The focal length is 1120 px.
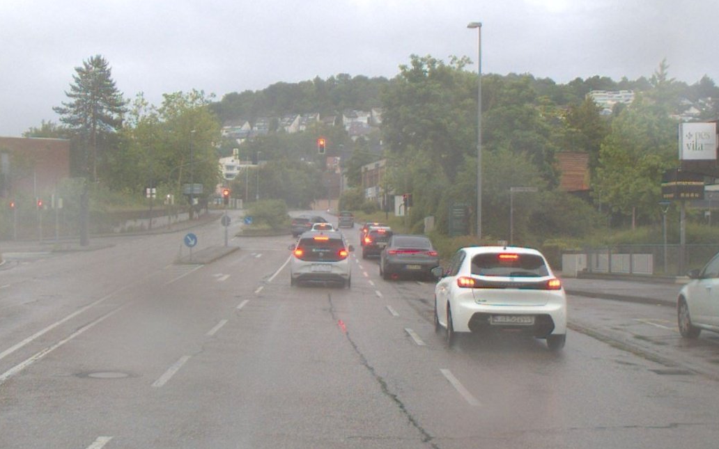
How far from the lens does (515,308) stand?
52.0 ft

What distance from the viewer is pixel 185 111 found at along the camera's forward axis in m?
47.6

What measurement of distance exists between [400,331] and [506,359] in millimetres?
3765

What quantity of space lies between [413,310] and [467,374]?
10053 millimetres

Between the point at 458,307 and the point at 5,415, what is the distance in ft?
26.2

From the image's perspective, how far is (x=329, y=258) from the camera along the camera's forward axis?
3210cm

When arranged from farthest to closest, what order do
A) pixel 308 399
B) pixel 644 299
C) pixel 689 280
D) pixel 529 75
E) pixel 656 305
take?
pixel 529 75 → pixel 644 299 → pixel 656 305 → pixel 689 280 → pixel 308 399

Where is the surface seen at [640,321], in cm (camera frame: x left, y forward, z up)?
(-509, 2085, -168)

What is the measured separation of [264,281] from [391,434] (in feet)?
78.0

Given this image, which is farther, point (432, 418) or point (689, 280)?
point (689, 280)

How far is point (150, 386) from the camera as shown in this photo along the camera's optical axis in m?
11.4

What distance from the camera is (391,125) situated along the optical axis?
199 ft

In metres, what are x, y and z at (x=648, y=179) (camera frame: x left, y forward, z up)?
(-15.89, 63.58, 2.34)

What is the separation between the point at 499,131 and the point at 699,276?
4098cm

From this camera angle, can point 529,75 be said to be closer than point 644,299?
No

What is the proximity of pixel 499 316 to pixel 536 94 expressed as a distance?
46317 mm

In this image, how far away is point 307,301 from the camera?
2448 centimetres

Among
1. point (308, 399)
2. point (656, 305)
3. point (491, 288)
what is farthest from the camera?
point (656, 305)

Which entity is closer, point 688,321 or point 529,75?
point 688,321

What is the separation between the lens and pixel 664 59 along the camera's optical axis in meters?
65.8

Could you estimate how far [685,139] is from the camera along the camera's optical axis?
26.3 meters

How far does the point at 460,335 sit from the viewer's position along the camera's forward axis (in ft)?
52.4

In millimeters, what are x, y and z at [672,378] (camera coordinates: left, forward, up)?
(-3619, 13321, -1704)
